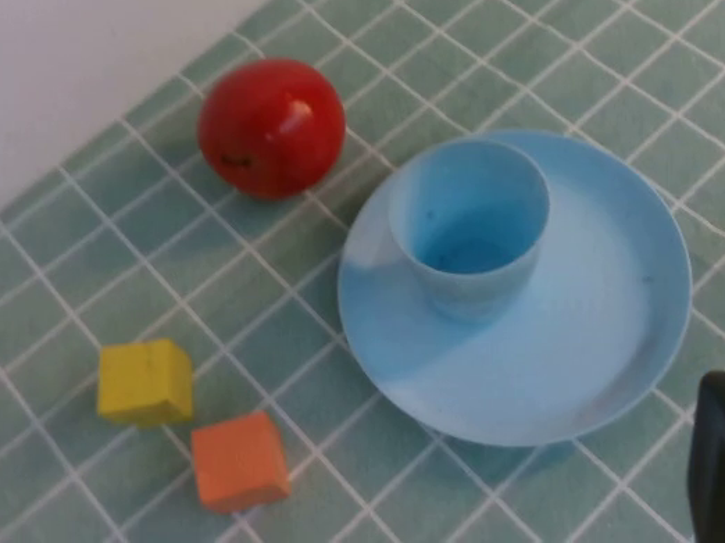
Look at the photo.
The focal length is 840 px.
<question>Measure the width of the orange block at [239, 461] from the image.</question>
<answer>about 4.2 centimetres</answer>
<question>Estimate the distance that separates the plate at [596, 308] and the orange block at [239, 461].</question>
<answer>about 19.9 centimetres</answer>
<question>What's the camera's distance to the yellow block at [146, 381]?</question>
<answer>about 41.8 centimetres</answer>
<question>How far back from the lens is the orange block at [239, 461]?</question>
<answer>about 40.0 centimetres</answer>
